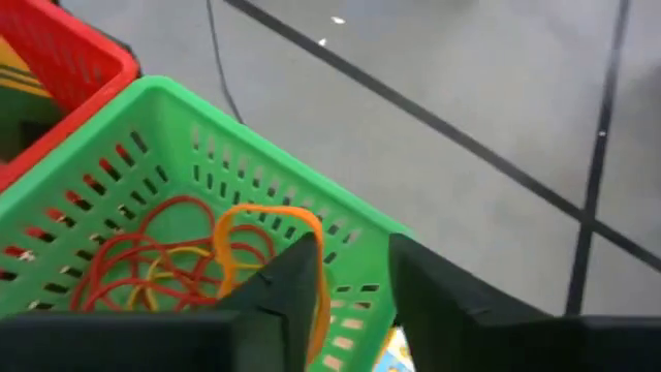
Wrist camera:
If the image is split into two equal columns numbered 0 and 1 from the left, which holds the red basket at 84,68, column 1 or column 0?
column 0

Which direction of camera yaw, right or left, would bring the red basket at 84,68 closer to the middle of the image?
left

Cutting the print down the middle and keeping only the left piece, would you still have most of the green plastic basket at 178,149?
yes

